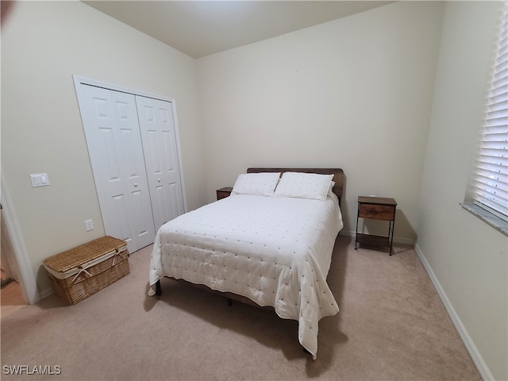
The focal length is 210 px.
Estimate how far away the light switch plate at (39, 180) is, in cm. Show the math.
Edge pixels: (30, 180), (49, 180)
True span ≈ 16.1 cm
Apparent span = 49 - 30 = 19 px
Distance = focal length × true span / apparent span = 210 × 16.1 / 19 = 177.9 cm
